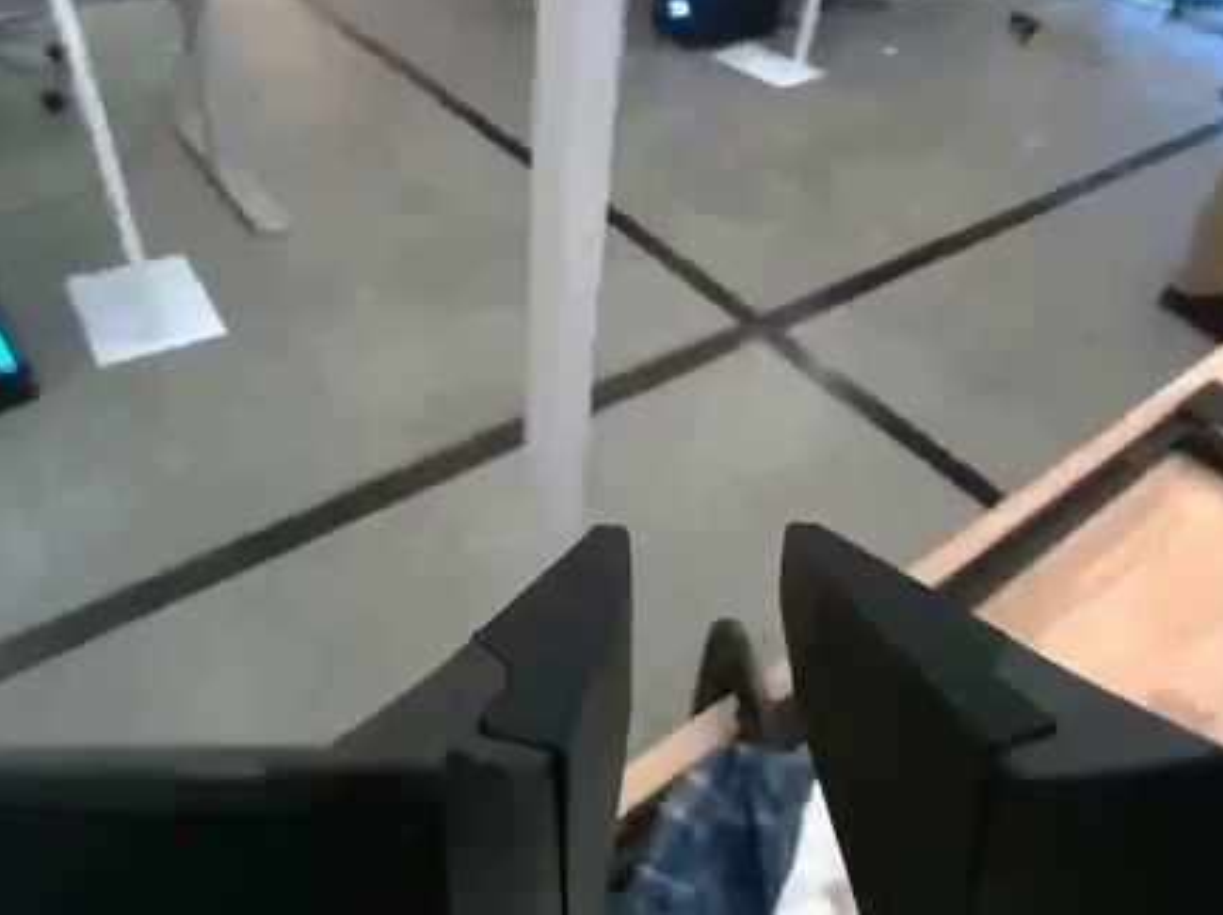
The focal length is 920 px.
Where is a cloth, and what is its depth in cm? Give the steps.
Position in the image: (713, 871)
Edges: (659, 809), (790, 862)
Apparent size = √((790 - 659)² + (862 - 809)²) = 141 px
Actual size ≈ 6.3 cm
Distance from the camera = focal length · actual size / apparent size = 920 · 6.3 / 141 = 41.1 cm
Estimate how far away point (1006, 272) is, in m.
2.676
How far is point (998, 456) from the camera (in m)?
2.038
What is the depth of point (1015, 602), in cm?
58.7
